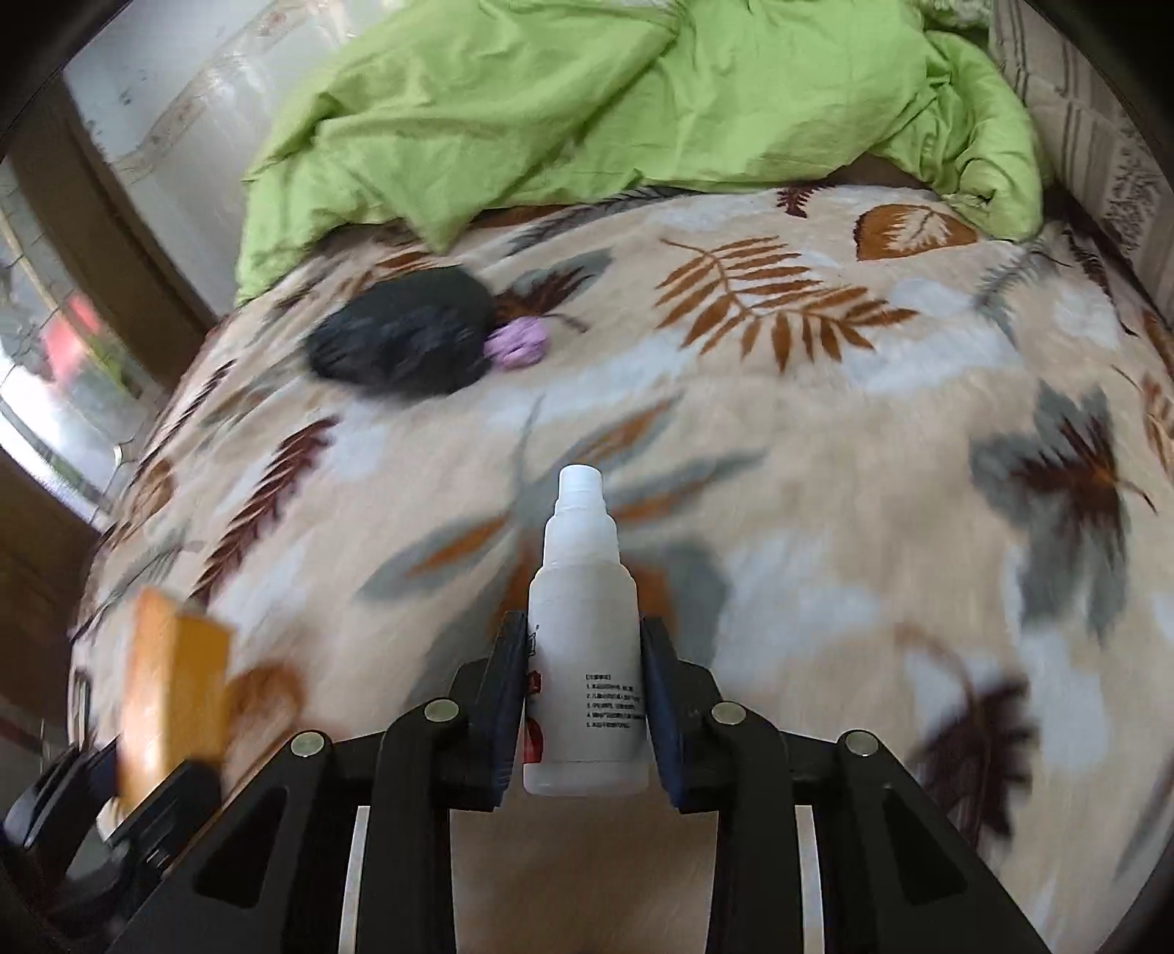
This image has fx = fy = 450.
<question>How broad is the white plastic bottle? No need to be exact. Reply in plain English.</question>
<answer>3 centimeters, roughly.</answer>
